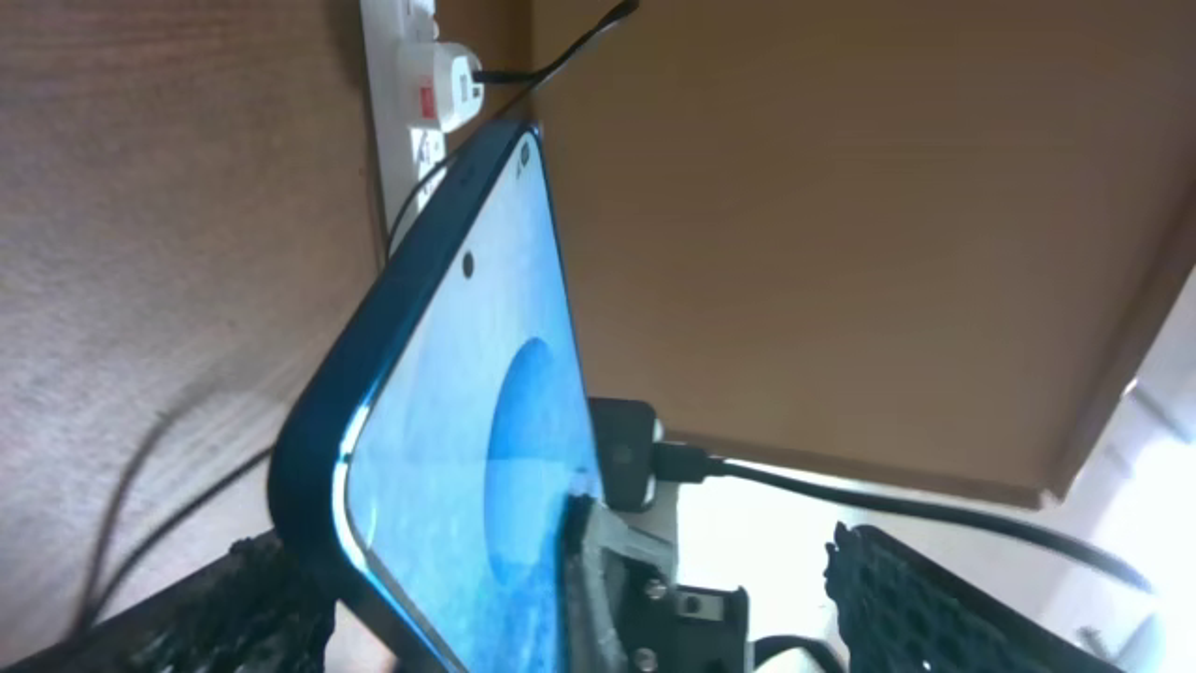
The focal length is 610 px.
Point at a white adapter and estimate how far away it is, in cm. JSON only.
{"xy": [441, 94], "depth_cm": 35.3}
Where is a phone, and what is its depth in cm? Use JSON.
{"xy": [430, 466], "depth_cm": 7.2}
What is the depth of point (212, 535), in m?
0.28
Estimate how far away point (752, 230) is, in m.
0.78
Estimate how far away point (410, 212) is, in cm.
40.6
